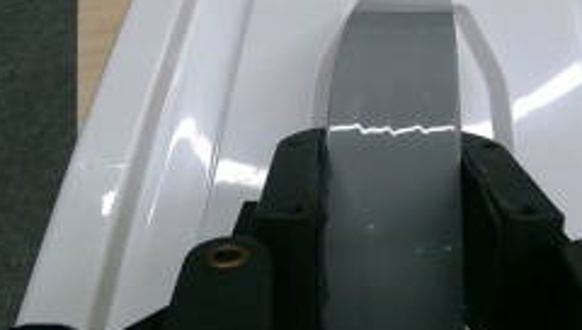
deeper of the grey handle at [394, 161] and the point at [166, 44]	the point at [166, 44]
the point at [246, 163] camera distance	17.4 centimetres
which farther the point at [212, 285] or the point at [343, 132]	the point at [343, 132]
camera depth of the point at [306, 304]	7.9 centimetres
